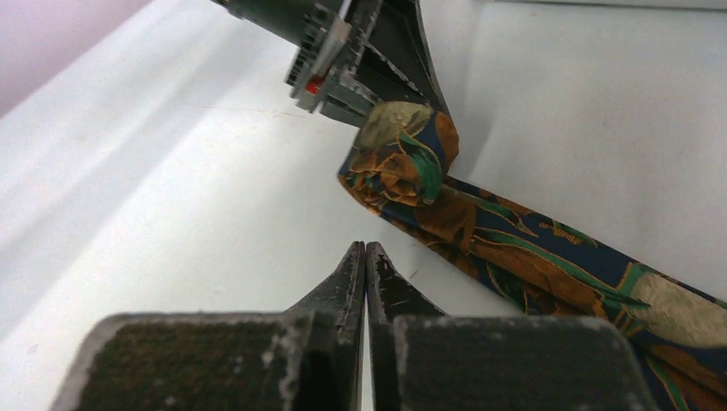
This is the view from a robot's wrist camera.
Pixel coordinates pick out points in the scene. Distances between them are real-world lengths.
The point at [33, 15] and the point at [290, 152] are 452 mm apart.
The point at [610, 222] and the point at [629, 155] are 46 mm apart.
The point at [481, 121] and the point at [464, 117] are 11 mm apart.
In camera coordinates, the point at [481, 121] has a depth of 239 mm.
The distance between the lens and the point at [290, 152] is 269 mm.
